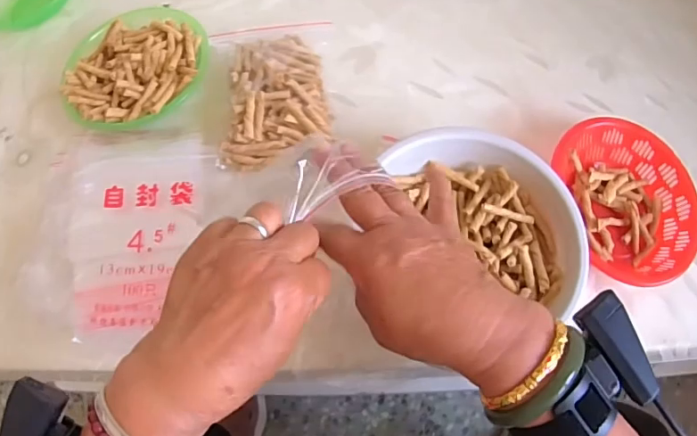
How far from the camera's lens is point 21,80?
1.892 ft

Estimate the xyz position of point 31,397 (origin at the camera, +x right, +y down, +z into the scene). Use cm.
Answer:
(-16.6, 9.1, 24.3)

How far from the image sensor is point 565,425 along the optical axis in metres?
0.263

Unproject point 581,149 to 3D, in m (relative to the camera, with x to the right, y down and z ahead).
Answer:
(0.231, -0.073, 0.507)

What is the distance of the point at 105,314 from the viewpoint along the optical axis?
0.445m

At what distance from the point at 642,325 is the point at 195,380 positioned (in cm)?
41.7

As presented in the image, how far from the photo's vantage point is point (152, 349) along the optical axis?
0.269m

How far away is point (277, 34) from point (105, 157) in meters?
0.219

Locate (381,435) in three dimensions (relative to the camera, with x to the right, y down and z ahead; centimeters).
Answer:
(6.0, 34.6, 83.7)

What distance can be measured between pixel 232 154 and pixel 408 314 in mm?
267

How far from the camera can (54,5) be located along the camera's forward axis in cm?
61.5

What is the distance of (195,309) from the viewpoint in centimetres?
26.7

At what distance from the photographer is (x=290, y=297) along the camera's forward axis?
10.78 inches

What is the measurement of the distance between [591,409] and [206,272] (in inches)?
8.68

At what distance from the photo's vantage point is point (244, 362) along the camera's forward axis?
0.262m

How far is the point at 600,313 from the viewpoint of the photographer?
0.298 meters
